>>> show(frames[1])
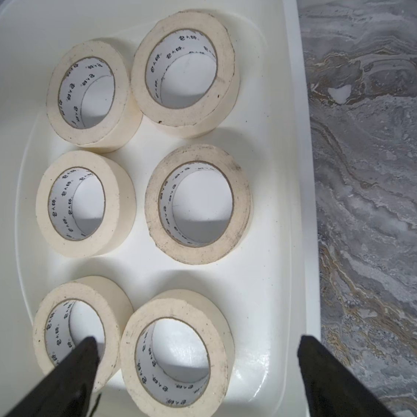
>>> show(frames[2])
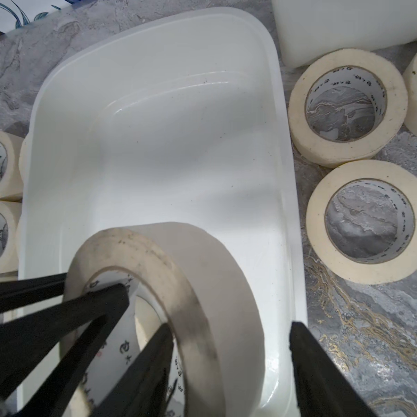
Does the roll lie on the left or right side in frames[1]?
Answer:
left
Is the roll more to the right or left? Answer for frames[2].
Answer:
right
